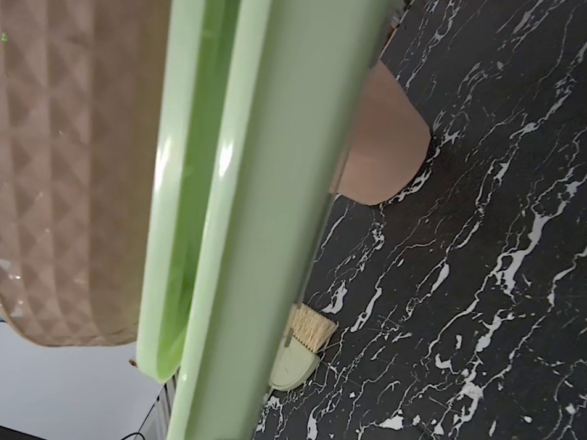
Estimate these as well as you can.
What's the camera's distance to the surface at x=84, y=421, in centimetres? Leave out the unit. 73.3
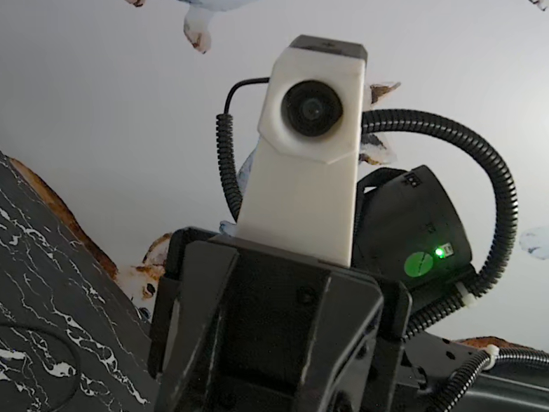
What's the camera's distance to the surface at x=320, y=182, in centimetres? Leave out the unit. 16.5
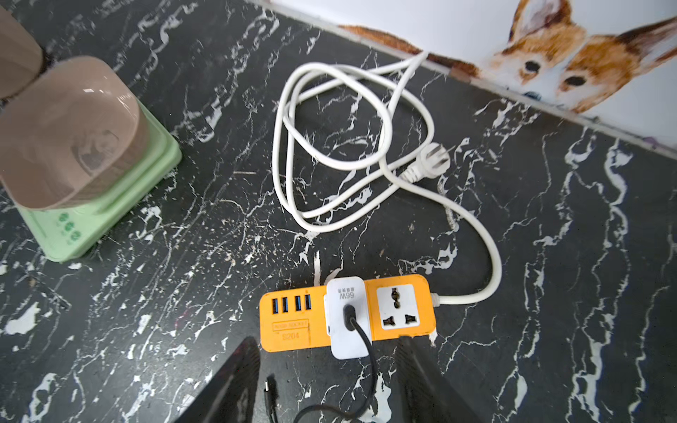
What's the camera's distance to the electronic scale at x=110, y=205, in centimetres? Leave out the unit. 26.7
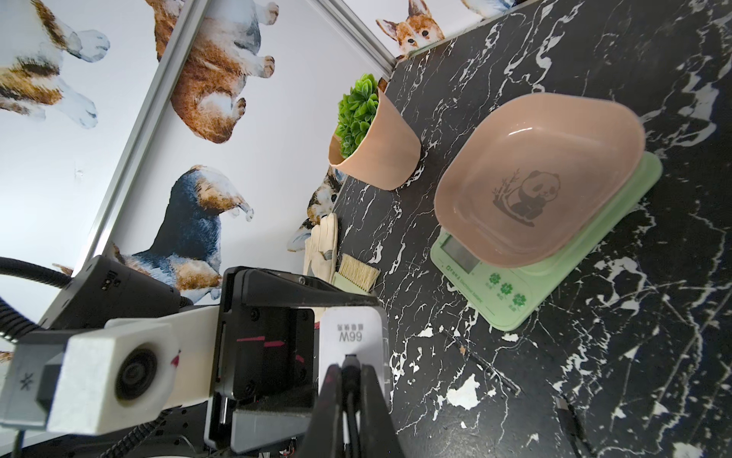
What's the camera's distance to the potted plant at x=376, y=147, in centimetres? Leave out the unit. 38.7
